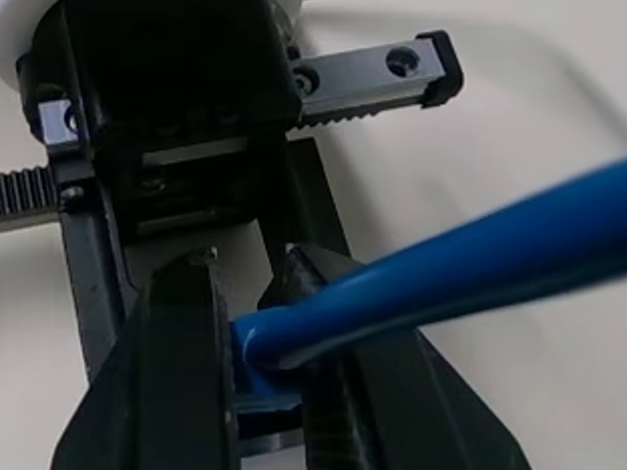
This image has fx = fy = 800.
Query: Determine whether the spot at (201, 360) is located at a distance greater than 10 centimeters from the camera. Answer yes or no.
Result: No.
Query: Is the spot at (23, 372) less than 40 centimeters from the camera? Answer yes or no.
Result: Yes.
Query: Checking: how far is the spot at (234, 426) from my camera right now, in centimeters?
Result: 6.7 centimeters.
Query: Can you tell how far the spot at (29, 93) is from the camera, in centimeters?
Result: 12.8 centimeters.
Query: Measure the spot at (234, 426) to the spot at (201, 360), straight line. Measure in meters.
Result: 0.007 meters.
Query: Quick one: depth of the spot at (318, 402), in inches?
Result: 3.1 inches.
